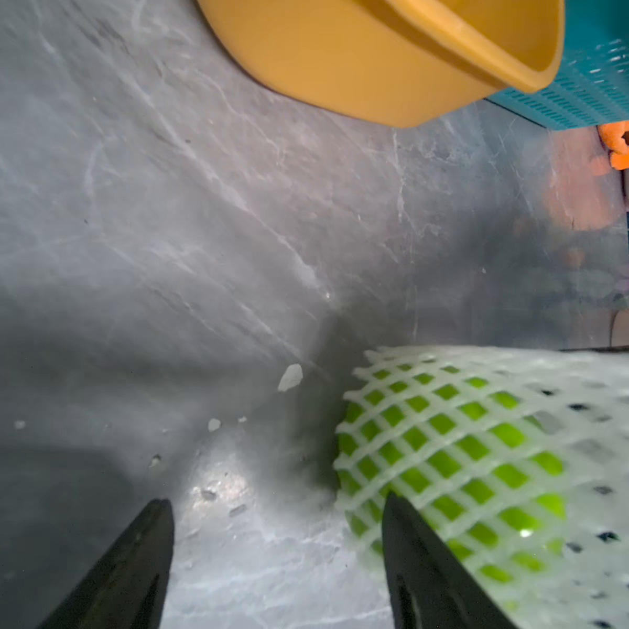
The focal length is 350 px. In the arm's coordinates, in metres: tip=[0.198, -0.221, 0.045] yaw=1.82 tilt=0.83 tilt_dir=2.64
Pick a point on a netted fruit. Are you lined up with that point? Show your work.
Netted fruit: at (479, 463)
Going straight down, the gripper lands at: (226, 480)
Offset right in the picture ≈ 0.056 m
Offset up in the picture ≈ 0.009 m
Picture right, in the arm's axes = (cos(yaw), sin(yaw)) = (cos(1.82), sin(1.82)) = (-0.247, 0.969)
Picture up, in the arm's axes = (-sin(yaw), cos(yaw)) = (-0.969, -0.247)
Move = offset right × picture right + offset up × picture up = 0.056 × (-0.247, 0.969) + 0.009 × (-0.969, -0.247) = (-0.023, 0.052) m
Target = tip + move = (0.198, -0.221) + (-0.023, 0.052) = (0.175, -0.169) m
Length of the move = √((-0.023)² + 0.052²) = 0.057 m
Lined up (within 0.02 m)? 0.057 ≥ 0.02, so no
